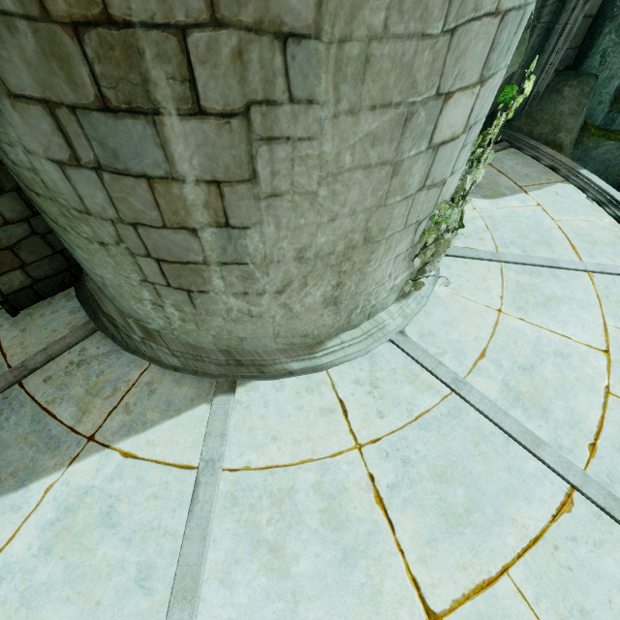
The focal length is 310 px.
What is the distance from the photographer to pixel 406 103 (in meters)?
2.03

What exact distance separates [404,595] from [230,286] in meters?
3.11

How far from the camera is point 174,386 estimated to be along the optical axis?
3.75 metres

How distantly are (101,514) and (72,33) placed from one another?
12.1 feet

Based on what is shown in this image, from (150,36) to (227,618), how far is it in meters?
4.00

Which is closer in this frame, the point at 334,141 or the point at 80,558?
the point at 334,141

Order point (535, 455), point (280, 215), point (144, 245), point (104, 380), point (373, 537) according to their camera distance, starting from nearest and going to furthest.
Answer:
point (280, 215), point (144, 245), point (373, 537), point (535, 455), point (104, 380)

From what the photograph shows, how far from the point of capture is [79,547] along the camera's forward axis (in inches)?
110

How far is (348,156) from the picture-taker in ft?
7.04

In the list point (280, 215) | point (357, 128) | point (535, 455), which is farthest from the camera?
point (535, 455)

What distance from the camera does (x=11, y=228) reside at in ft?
12.2

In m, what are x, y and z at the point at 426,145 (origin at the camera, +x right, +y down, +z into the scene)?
(0.92, -1.29, 2.44)

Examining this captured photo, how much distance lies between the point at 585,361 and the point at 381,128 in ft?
14.0

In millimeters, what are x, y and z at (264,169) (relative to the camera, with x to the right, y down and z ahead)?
(-299, -935, 2057)

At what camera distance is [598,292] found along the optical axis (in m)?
4.95

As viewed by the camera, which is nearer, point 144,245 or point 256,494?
point 144,245

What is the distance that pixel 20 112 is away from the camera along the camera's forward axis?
194 centimetres

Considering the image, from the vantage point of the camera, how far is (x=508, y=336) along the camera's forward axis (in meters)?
4.36

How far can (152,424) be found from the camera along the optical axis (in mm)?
3469

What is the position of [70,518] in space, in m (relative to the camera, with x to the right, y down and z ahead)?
(-2.26, 1.97, 2.92)

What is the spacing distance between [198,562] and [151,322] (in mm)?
2485

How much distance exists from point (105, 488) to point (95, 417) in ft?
2.64

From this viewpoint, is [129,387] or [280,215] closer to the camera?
[280,215]
